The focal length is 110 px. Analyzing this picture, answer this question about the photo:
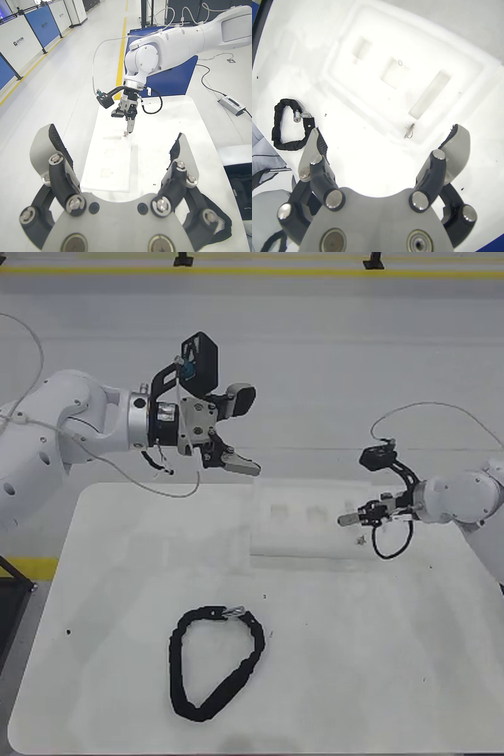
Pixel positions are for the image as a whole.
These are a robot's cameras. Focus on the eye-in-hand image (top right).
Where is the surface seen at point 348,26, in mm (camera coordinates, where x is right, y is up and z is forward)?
(-66, 223, 243)

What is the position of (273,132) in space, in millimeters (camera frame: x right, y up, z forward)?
(-393, -26, 423)

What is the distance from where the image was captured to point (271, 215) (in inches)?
15.75

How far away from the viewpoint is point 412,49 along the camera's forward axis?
0.676 feet

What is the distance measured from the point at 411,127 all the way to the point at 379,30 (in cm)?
20.9

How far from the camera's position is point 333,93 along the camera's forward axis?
1.068 ft

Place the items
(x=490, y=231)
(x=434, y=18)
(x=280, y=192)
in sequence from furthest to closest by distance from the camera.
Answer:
(x=280, y=192), (x=490, y=231), (x=434, y=18)

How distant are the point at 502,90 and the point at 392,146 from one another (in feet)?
0.822

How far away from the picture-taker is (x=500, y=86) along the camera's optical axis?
0.610 ft

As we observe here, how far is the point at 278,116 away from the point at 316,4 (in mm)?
385

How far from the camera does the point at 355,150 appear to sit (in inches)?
12.82

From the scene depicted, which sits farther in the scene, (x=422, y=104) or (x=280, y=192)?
(x=280, y=192)

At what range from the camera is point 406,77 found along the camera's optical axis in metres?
0.218

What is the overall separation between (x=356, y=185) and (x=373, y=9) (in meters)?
0.439

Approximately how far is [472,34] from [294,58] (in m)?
0.493

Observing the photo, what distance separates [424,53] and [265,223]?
2.296 feet

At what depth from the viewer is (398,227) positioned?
0.164 feet

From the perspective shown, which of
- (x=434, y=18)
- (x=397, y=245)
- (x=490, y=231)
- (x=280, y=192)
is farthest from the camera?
(x=280, y=192)

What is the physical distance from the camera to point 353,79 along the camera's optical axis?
0.835ft

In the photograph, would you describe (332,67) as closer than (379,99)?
No

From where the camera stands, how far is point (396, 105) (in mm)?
231

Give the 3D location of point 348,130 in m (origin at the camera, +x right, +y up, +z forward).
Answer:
(-0.085, -0.015, 0.325)

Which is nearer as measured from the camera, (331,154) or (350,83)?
(350,83)
